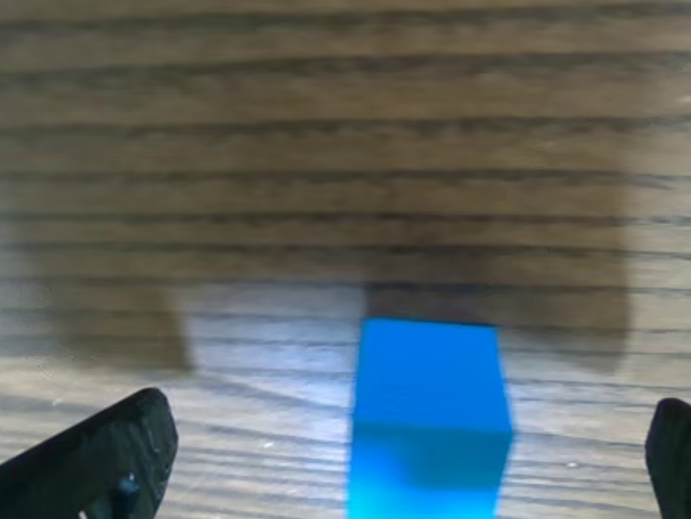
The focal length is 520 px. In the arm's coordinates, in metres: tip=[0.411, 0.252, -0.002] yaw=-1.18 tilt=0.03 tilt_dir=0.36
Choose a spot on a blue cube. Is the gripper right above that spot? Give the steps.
Blue cube: at (430, 423)
Going straight down, the gripper lands at: (409, 425)
Gap right in the image: about 0.003 m
Gap up in the image: about 0.013 m
Image right, in the arm's axes = (cos(yaw), sin(yaw)) = (cos(-1.18), sin(-1.18)) = (0.381, -0.925)
Image up, in the arm's axes = (-sin(yaw), cos(yaw)) = (0.925, 0.381)
Move = gap right * image right + gap up * image up = 0.003 * (0.381, -0.925) + 0.013 * (0.925, 0.381) = (0.013, 0.002) m
New position = tip + move = (0.411, 0.252) + (0.013, 0.002) = (0.424, 0.254) m
Length of the move = sqrt(0.013^2 + 0.002^2) = 0.013 m
Lined up (within 0.02 m)? 0.013 < 0.02, so yes
